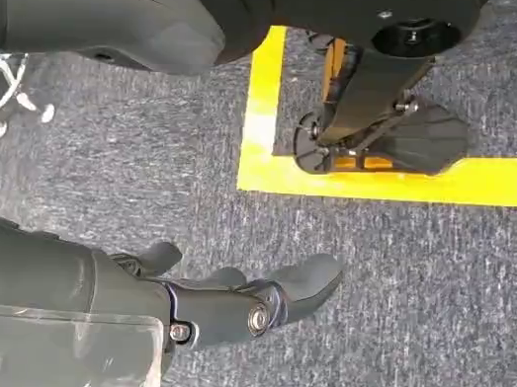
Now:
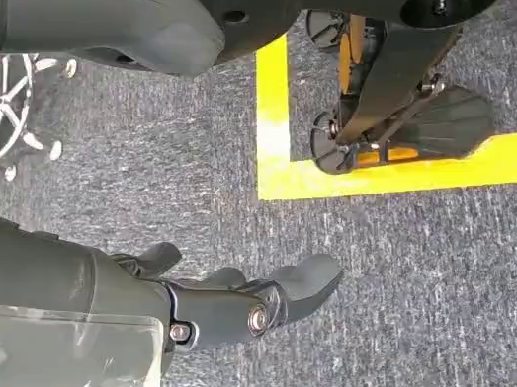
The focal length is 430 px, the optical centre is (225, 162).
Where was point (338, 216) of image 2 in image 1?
[310, 214]
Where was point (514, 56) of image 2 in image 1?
[496, 84]
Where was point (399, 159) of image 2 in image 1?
[374, 168]
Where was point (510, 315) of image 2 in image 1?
[453, 328]
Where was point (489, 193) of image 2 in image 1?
[453, 212]
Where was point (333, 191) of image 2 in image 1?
[308, 189]
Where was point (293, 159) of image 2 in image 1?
[275, 154]
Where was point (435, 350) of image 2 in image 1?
[380, 352]
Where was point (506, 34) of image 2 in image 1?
[492, 61]
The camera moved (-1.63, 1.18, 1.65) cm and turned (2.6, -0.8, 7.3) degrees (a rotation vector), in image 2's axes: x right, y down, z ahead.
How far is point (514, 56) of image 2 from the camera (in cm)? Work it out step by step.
In image 1: (496, 84)
Lens distortion: small
With the camera's turn undone = (496, 84) rotated by (-2.6, 0.8, -7.3) degrees = (491, 69)
Shift in x = 491 - 514 = -23 px
Pixels from centre = 491 - 225 = 266 px
Depth = (focal length * move right - pixels from centre * move ahead) / shift = (430 * (-1.63) - 266 * 1.65) / (-23) = (-700.9 - 438.9) / (-23) = -1139.8 / (-23) = 49.6 cm
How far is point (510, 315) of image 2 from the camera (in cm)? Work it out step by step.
In image 1: (453, 328)
Lens distortion: small
With the camera's turn undone = (453, 328) rotated by (-2.6, 0.8, -7.3) degrees = (486, 320)
Shift in x = 486 - 510 = -24 px
Pixels from centre = 486 - 225 = 261 px
Depth = (focal length * move right - pixels from centre * move ahead) / shift = (430 * (-1.63) - 261 * 1.65) / (-24) = (-700.9 - 430.65) / (-24) = -1131.55 / (-24) = 47.1 cm
